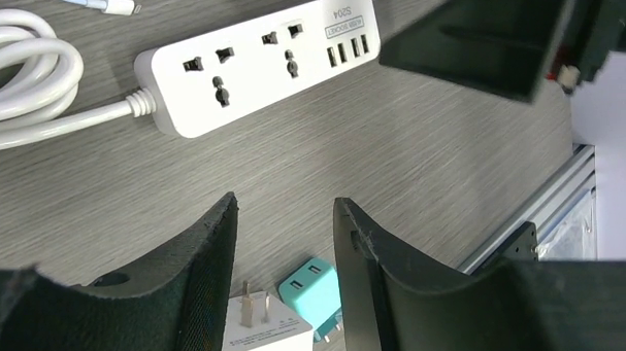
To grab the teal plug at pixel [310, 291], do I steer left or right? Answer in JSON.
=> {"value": "right"}
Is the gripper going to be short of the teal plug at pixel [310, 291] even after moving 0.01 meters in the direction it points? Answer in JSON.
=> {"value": true}
